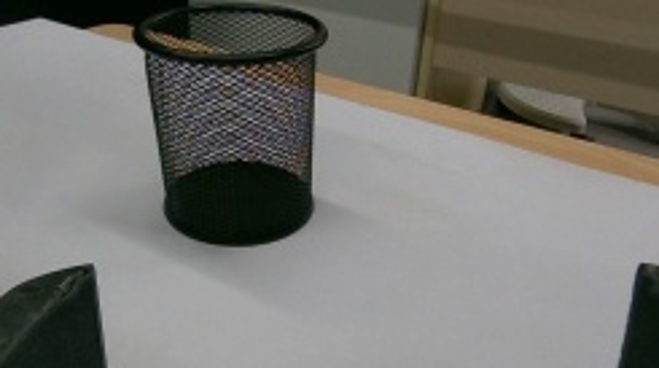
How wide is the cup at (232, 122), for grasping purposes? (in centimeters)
7.6 cm or so.

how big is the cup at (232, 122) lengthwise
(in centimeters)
12.9 cm or so.

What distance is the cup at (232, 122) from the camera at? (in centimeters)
The cup at (232, 122) sits about 26.2 cm away.

